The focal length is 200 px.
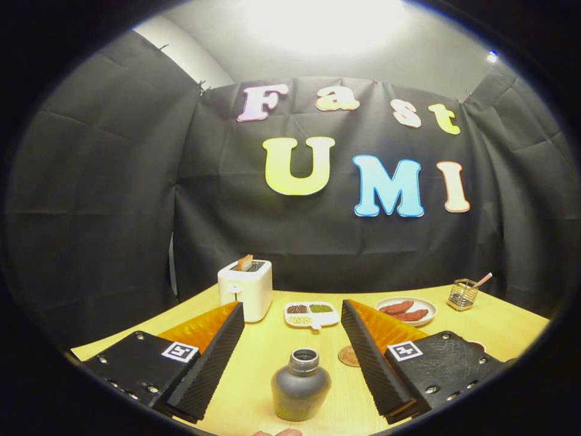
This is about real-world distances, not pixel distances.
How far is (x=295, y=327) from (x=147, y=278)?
0.665 meters

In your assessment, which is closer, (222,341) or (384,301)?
(222,341)

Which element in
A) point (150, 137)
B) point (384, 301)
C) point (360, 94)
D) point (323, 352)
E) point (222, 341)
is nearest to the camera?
point (222, 341)

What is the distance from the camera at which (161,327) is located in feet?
1.156

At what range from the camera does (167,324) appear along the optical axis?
37.2 centimetres

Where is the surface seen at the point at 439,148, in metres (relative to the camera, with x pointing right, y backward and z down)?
(0.796, -0.785, -0.443)

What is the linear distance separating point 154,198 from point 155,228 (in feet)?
0.498

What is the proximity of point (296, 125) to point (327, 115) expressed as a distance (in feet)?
0.547

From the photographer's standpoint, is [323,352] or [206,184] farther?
[206,184]

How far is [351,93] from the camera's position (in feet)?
2.884

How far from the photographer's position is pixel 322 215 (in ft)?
2.533

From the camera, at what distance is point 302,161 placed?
0.818m

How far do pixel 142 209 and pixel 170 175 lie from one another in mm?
254

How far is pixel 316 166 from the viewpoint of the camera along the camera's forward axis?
31.53 inches

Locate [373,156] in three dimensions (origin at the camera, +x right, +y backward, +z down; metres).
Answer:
(0.370, -0.797, -0.320)

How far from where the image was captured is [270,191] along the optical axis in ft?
2.633

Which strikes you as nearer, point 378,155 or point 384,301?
point 384,301

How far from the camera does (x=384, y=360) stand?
0.198 feet

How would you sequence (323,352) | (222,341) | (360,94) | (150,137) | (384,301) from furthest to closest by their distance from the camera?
(360,94), (150,137), (384,301), (323,352), (222,341)

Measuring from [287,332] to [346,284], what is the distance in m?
0.393

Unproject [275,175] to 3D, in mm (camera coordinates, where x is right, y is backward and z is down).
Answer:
(-64, -808, -204)

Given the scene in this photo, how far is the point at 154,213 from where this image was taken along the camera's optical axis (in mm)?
732

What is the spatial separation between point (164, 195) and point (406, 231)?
109.8 cm
